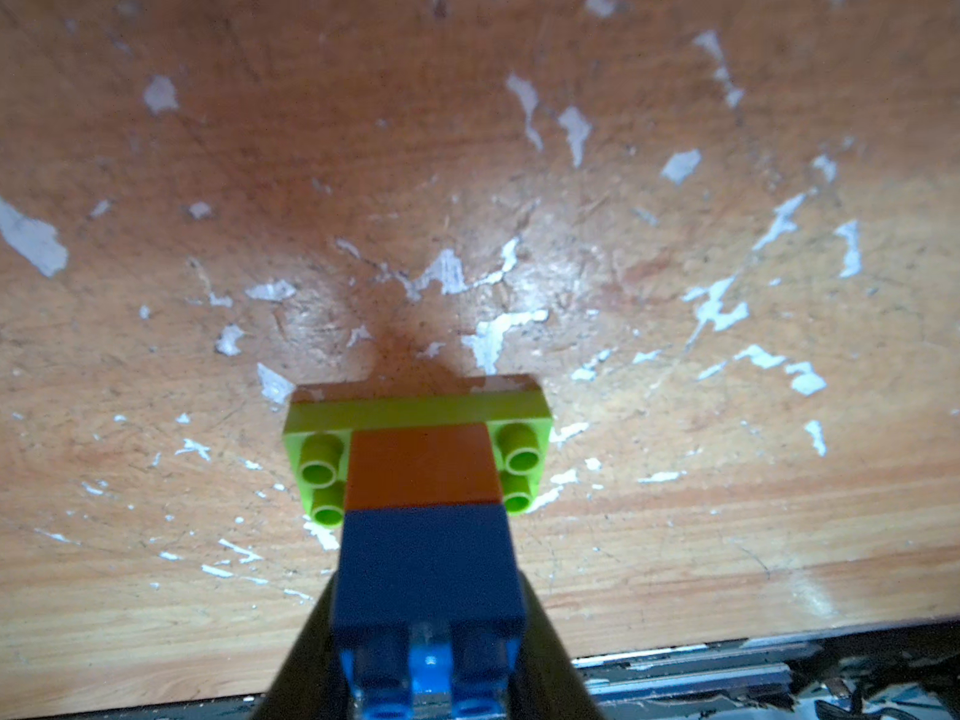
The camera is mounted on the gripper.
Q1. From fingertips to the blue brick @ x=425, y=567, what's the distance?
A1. 2.8 centimetres in a straight line.

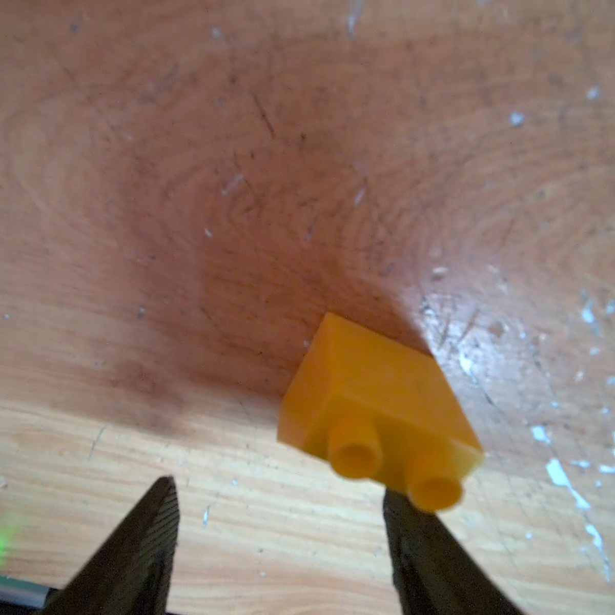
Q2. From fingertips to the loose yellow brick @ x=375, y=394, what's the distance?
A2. 4.7 centimetres in a straight line.

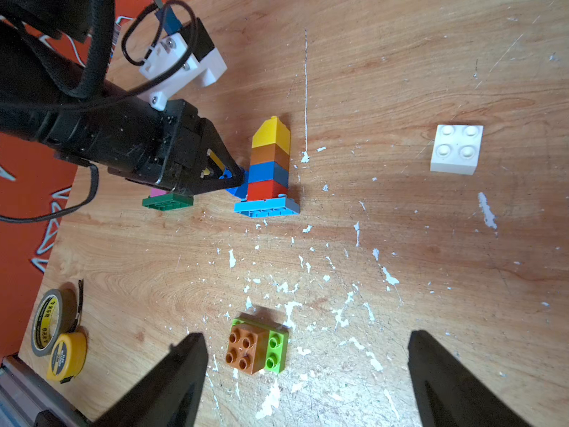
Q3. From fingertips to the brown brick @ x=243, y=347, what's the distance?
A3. 15.0 centimetres in a straight line.

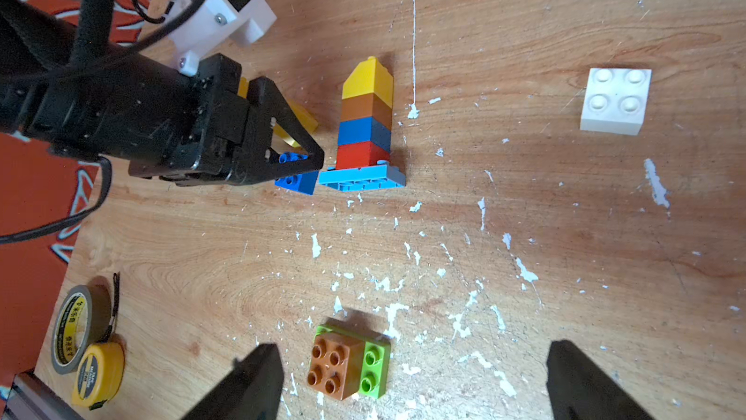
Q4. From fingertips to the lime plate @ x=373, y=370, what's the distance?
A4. 15.3 centimetres in a straight line.

